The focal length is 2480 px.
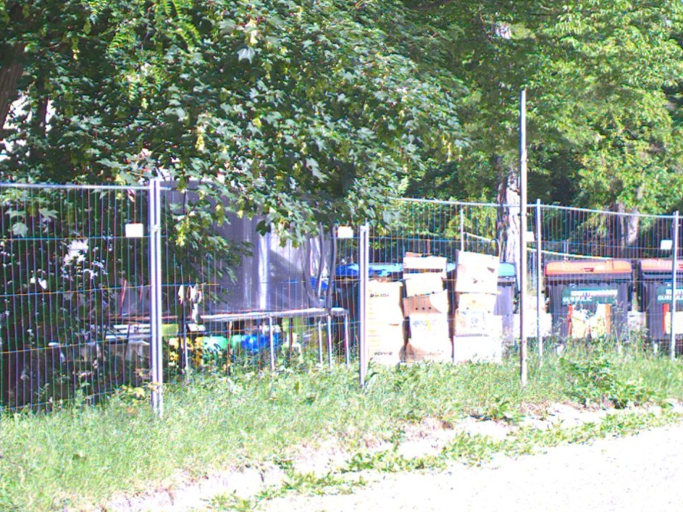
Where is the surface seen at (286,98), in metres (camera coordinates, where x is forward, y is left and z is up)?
(18.16, 0.40, 1.15)

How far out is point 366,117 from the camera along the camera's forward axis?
2059 centimetres

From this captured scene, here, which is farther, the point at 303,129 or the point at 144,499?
the point at 303,129

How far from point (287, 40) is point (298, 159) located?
915mm

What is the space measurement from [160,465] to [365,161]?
12.2 feet

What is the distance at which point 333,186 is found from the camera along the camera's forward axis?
19127 mm

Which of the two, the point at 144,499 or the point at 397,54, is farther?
the point at 397,54

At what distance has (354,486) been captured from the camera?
1644cm

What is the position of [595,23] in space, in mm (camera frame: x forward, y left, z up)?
(32379, -3320, 3011)

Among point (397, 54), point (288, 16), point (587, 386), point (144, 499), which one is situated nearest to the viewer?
point (144, 499)

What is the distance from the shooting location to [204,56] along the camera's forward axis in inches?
729

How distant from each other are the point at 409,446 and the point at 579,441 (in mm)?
2439

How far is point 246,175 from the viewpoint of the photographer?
18.1 metres

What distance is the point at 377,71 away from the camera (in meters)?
18.6

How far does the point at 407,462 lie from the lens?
59.4 feet

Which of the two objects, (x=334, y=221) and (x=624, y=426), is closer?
(x=334, y=221)

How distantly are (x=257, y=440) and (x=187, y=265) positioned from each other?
4007 millimetres

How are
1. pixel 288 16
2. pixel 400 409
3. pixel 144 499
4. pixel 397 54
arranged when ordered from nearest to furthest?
pixel 144 499 → pixel 288 16 → pixel 400 409 → pixel 397 54

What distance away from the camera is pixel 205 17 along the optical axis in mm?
18948

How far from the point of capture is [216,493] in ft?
53.1

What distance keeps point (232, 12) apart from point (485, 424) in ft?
15.1

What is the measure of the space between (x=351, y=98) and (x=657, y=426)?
16.2ft

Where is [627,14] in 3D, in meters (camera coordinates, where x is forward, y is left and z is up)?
(32.30, -3.72, 3.12)
